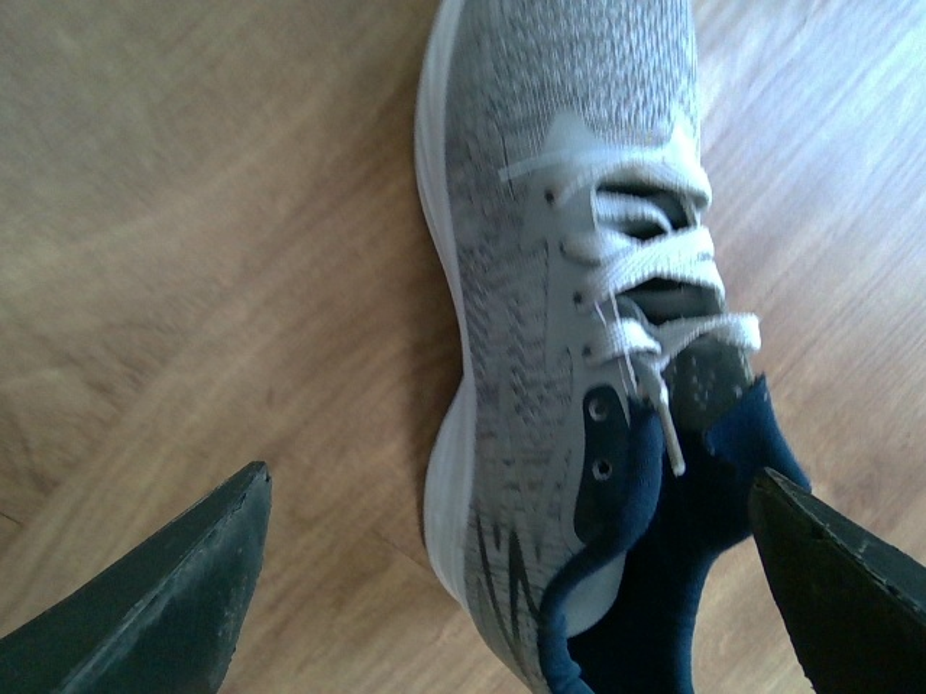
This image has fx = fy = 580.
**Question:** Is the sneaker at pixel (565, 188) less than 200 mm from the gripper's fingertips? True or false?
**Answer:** true

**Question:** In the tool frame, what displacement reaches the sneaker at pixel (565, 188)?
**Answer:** right 18 mm, up 32 mm, forward 76 mm

